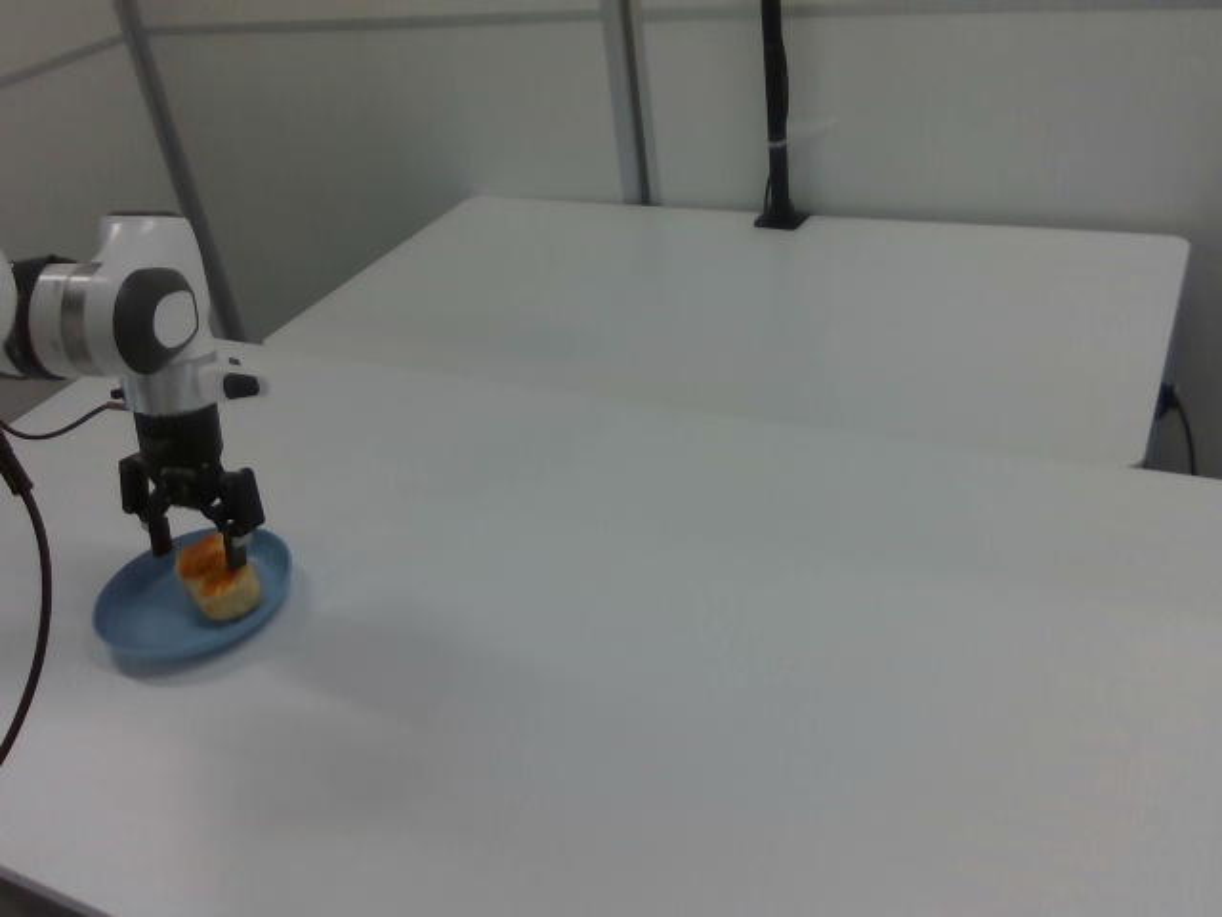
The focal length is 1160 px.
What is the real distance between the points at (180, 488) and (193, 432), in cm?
6.4
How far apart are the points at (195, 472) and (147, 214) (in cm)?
24.8
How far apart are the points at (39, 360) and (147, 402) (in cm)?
11.7
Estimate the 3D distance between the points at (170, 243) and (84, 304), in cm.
11.0
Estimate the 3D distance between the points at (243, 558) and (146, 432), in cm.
15.5
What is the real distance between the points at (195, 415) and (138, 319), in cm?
16.2
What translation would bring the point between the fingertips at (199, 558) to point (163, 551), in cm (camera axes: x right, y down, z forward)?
-4.1, -0.7, 1.1
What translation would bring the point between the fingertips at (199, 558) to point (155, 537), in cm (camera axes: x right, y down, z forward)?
-4.4, -2.1, -0.1
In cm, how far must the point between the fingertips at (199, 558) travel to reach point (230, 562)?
5.0
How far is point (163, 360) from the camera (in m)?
0.990
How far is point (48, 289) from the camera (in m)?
0.950
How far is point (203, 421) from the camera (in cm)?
109.7
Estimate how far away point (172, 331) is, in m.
0.990
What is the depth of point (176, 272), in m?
1.022
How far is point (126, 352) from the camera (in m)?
0.955
